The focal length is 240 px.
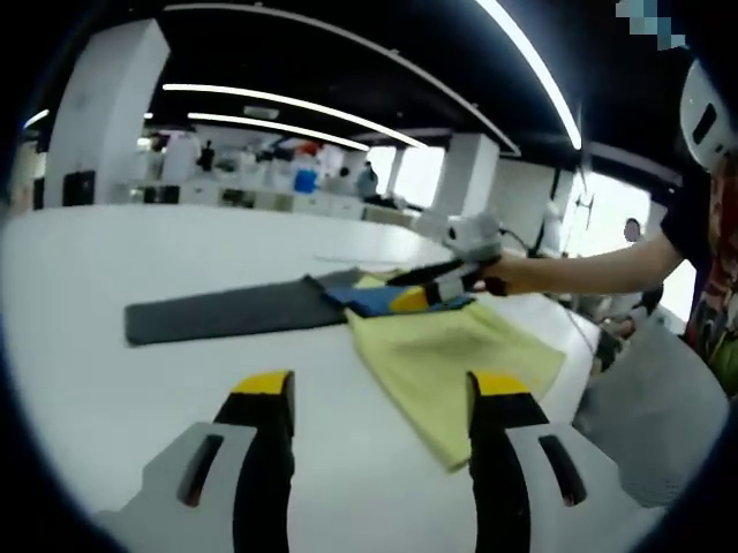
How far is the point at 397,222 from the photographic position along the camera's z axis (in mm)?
3010

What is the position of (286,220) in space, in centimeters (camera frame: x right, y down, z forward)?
(-35.8, -19.3, 89.8)

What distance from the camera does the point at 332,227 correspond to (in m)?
0.961

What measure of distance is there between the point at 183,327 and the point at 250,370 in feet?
0.355

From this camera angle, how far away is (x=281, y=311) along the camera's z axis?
0.321 m

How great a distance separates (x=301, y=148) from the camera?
17.348 ft

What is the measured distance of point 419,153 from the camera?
550.4 cm

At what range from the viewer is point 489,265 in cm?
32.7

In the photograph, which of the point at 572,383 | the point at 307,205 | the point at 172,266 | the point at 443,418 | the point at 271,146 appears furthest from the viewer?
the point at 271,146

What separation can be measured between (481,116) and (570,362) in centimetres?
409.5

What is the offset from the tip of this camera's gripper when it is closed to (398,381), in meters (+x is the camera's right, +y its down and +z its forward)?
(0.025, 0.072, 0.124)

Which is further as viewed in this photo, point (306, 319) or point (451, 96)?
point (451, 96)

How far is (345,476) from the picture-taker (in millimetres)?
131

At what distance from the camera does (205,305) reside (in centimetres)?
27.2

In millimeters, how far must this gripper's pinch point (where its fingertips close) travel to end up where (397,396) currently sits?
130

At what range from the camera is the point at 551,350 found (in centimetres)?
37.8

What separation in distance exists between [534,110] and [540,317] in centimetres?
373.0

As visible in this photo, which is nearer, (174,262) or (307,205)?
(174,262)

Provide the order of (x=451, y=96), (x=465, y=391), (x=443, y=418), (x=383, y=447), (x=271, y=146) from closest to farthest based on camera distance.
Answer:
(x=383, y=447) < (x=443, y=418) < (x=465, y=391) < (x=451, y=96) < (x=271, y=146)

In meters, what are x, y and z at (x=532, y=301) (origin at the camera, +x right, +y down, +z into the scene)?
(0.501, 0.101, 0.682)

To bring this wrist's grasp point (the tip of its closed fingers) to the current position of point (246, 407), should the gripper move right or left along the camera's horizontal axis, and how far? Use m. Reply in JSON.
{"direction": "left", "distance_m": 0.048}

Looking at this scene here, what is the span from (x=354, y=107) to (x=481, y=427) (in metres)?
5.552

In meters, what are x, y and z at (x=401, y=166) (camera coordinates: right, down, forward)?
(0.599, -2.637, 5.838)

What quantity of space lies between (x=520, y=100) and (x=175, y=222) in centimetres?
402.1

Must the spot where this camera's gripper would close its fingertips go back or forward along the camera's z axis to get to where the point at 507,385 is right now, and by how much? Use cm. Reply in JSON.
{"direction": "back", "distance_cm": 3.5}

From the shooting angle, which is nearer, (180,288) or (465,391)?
(465,391)

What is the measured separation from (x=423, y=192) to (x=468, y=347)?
545.4 cm
